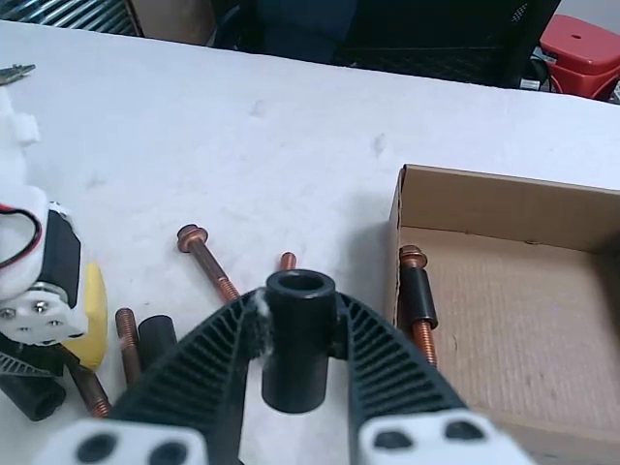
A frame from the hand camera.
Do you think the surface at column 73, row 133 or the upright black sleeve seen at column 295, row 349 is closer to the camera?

The upright black sleeve seen at column 295, row 349

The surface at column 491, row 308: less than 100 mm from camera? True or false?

False

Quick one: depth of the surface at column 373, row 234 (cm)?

Roughly 29.8 cm

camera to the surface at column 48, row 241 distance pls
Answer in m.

Roughly 0.156 m

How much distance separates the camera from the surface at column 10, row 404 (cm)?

Roughly 21.6 cm

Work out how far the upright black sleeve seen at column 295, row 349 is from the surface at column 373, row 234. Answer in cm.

Roughly 18.6 cm

